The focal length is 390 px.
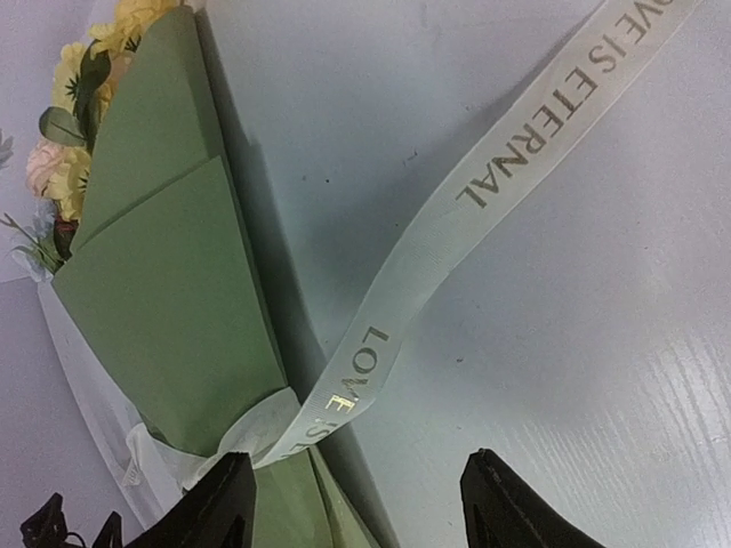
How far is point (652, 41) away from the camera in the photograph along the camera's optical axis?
0.083 metres

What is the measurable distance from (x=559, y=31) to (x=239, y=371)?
0.189 m

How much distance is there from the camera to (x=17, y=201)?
1.656 feet

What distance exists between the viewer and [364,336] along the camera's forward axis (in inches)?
6.48

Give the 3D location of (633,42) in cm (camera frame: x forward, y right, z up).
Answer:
(8.7, 8.6, 7.2)

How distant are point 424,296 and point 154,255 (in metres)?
0.129

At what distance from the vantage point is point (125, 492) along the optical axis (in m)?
0.565

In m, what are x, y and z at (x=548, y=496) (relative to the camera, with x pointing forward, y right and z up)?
(0.131, 0.078, -0.091)

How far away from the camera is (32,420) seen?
0.548m

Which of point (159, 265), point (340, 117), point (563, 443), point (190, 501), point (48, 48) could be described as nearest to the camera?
point (190, 501)

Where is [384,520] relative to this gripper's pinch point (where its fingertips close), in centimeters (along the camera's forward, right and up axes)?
(9.1, 1.2, -8.2)

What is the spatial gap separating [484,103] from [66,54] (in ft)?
0.967

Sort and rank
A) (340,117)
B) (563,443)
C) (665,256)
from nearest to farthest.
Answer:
(665,256) < (563,443) < (340,117)

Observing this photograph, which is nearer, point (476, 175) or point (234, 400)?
point (476, 175)

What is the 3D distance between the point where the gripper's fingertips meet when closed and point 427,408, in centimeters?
6.8

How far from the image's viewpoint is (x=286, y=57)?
16.4cm

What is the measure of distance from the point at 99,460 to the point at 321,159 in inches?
30.65

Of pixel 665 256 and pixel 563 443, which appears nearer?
pixel 665 256

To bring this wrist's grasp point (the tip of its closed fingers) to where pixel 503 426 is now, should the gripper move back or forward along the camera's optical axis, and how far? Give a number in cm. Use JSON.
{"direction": "forward", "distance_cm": 4.4}

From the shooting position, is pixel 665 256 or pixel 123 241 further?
pixel 123 241

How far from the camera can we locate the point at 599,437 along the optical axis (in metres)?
0.116

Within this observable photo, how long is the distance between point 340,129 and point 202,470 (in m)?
0.208

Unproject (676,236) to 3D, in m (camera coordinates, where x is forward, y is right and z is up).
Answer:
(0.093, 0.098, 0.012)

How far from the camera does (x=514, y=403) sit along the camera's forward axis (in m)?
0.134

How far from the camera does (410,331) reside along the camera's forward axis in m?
0.154

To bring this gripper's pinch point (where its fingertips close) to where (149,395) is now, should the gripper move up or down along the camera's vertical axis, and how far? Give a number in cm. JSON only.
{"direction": "down", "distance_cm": 2.4}

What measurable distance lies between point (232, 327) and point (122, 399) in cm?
34.2
